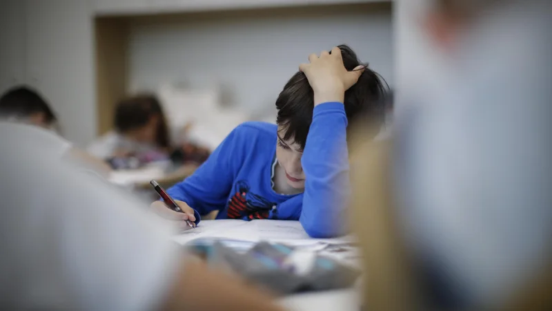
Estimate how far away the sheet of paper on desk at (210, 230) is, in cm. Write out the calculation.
Edges: (174, 235), (247, 222)
True size ≈ 13.0 cm
Apparent size = √((247 − 174)² + (235 − 222)²) = 74 px
Focal length ≈ 1370 px
Distance = focal length × true size ÷ apparent size = 1370 × 13.0 ÷ 74 = 240.7 cm
